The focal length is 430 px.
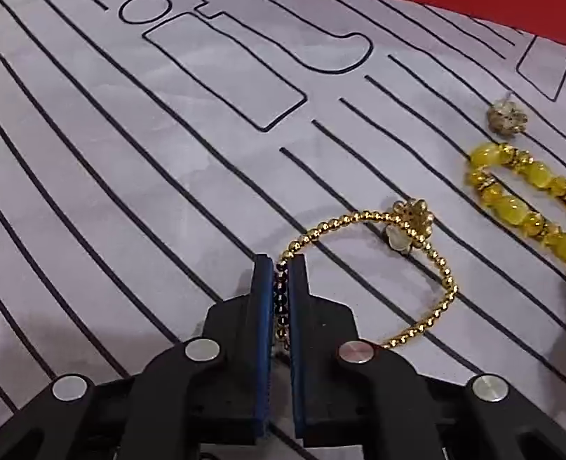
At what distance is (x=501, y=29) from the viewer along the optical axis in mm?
206

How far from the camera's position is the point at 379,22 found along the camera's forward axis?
0.636 ft

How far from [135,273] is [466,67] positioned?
17.5cm

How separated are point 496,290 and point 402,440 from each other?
0.346 feet

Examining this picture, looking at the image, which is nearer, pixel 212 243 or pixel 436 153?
pixel 212 243

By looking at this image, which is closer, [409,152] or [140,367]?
[140,367]

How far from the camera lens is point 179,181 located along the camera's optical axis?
14.6 centimetres

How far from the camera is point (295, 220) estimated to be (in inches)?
5.77

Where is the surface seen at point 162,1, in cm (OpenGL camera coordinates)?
(-6.0, 11.0, -18.3)

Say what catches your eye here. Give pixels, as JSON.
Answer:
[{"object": "gold bead chain", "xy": [441, 288]}]

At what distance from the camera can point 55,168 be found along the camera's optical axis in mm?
141

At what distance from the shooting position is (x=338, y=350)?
3.08 inches

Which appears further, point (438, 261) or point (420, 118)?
point (420, 118)

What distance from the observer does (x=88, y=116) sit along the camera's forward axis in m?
0.151

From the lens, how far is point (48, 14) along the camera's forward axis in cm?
17.1

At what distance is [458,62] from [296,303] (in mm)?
156

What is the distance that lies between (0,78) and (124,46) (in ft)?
0.197

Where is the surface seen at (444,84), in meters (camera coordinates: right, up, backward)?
(0.075, 0.065, -0.181)
